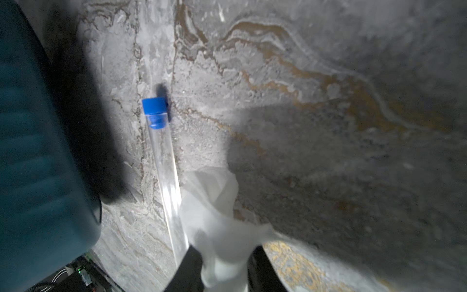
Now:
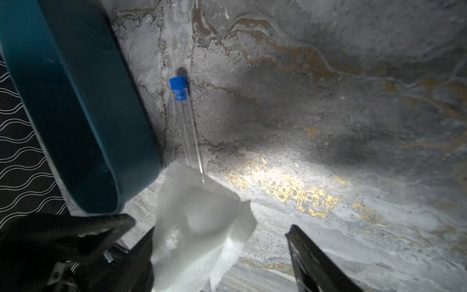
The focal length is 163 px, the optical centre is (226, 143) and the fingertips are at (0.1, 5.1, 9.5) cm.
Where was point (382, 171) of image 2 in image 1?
out of view
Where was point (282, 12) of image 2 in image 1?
[309, 14]
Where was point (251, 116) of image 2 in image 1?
[251, 164]
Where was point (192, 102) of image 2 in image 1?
[173, 130]
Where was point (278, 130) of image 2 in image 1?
[290, 192]
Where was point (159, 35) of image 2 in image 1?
[134, 38]
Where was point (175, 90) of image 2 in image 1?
[149, 116]
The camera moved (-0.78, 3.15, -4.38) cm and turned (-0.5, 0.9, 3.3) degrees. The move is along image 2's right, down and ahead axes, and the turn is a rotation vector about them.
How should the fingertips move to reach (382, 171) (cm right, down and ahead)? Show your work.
Same point in image 1: out of view, so can't triangulate
Estimated depth ~ 10.8 cm
Right of the camera = (x - centre x) * depth / focal length = (382 - 226) * 10.8 / 163 = 10.3 cm
Down from the camera = (y - centre y) * depth / focal length = (171 - 143) * 10.8 / 163 = 1.9 cm
From the fingertips = (right, down, depth) - fingertips = (10.3, 1.9, 10.8) - (0.1, 5.1, 9.5) = (10.2, -3.2, 1.3) cm
Between the fingers? no
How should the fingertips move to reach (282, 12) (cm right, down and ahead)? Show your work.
Same point in image 1: (309, 14)
Lens distortion: small
Corrected for the turn = (309, 14) rotated by (0.5, -0.9, -3.3) degrees = (299, 8)
Shift in x = 299 - 282 = 17 px
Pixels from centre = 299 - 226 = 73 px
Depth = (focal length * move right - pixels from centre * move ahead) / shift = (163 * (-0.78) - 73 * (-4.38)) / 17 = (-127.14 - (-319.74)) / 17 = 192.6 / 17 = 11.3 cm
Right of the camera ~ 3.9 cm
Down from the camera ~ -8.4 cm
From the fingertips = (right, down, depth) - fingertips = (3.9, -8.4, 11.3) - (0.1, 5.1, 9.5) = (3.8, -13.5, 1.8) cm
Between the fingers? no
